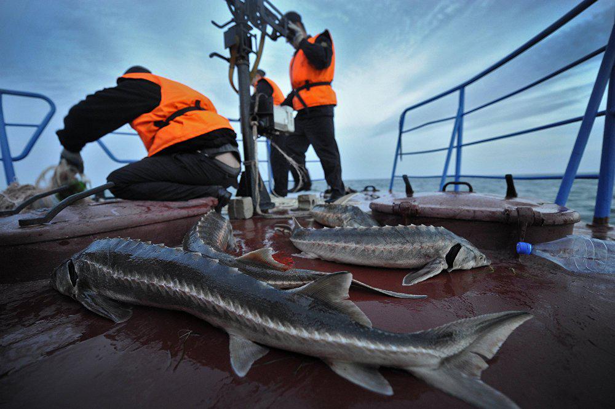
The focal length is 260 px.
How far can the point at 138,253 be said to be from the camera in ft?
3.57

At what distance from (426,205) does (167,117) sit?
2565 millimetres

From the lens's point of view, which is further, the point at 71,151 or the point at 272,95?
the point at 272,95

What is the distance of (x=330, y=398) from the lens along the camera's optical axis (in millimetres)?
646

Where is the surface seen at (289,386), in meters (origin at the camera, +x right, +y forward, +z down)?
(-0.05, 0.68, 0.48)

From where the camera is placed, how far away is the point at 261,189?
3707mm

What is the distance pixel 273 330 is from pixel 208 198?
2211mm

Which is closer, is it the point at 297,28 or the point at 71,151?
the point at 71,151

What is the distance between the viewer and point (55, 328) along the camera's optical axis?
100 centimetres

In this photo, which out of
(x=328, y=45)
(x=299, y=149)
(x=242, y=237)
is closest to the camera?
(x=242, y=237)

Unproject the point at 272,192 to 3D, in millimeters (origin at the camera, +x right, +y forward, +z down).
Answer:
(-708, 5254, -238)

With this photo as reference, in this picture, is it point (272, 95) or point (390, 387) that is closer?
point (390, 387)

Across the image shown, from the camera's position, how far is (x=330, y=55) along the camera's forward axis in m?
3.97

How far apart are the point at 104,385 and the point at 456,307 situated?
1.24 metres

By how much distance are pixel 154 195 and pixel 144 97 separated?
3.17 feet

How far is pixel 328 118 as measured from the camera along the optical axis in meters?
4.04

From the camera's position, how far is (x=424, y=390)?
66cm

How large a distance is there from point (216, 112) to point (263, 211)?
1395mm

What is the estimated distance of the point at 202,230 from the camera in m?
1.73

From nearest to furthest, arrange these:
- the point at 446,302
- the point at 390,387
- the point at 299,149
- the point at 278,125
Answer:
the point at 390,387 → the point at 446,302 → the point at 278,125 → the point at 299,149

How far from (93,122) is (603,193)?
4.59 m

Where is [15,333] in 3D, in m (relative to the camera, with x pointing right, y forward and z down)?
(-1.12, 0.98, 0.49)

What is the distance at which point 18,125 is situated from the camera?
3619mm
